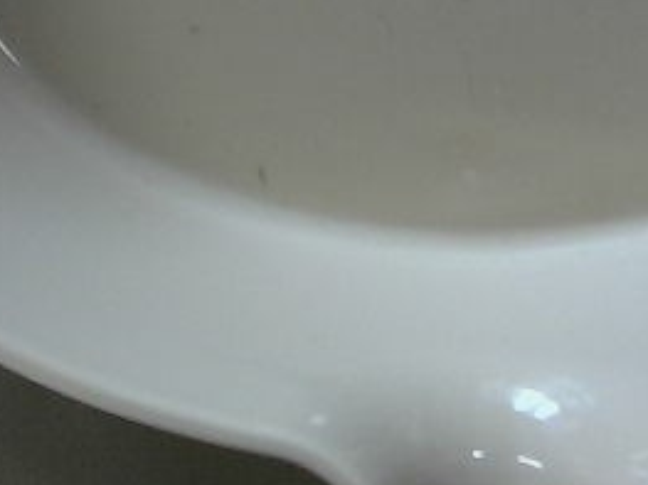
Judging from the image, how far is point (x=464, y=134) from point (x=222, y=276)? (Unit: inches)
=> About 1.8 inches, straight-line.
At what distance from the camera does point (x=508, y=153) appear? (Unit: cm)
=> Somewhere near 19.0 centimeters.
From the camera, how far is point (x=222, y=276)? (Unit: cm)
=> About 19.0 centimeters from the camera.
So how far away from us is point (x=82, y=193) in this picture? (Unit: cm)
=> 19.3 centimeters or so.
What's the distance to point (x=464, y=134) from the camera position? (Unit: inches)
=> Estimated at 7.5 inches.
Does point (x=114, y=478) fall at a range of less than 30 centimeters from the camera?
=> yes
